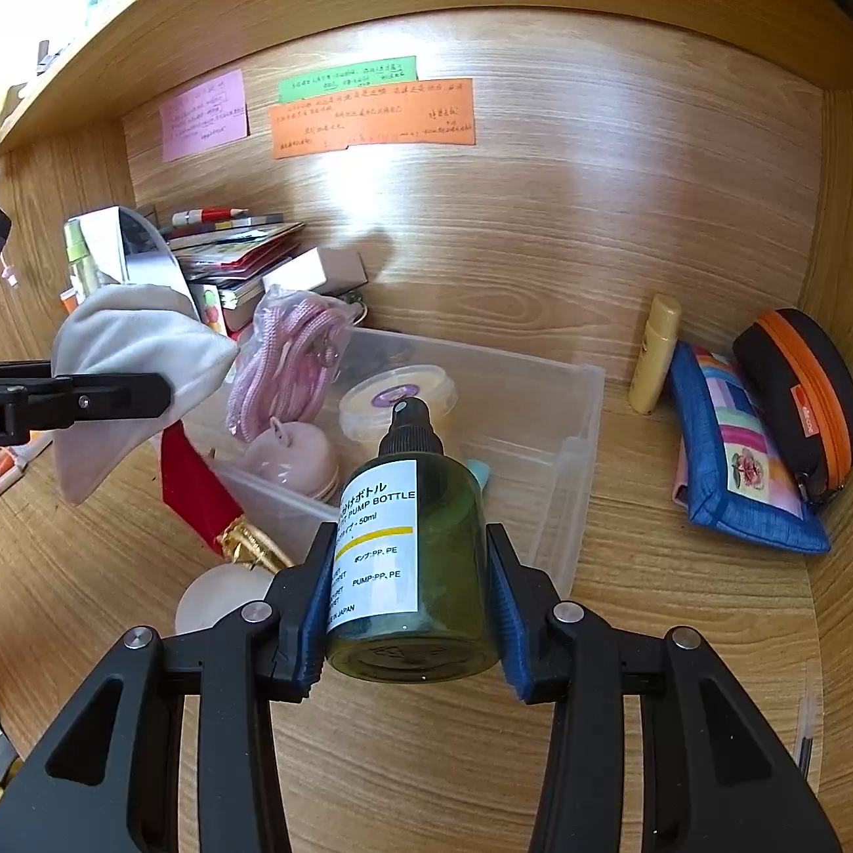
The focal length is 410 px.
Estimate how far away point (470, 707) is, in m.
0.16
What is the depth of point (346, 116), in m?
0.29
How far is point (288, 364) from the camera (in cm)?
26.4
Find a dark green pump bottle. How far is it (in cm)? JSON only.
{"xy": [409, 579], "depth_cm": 7.9}
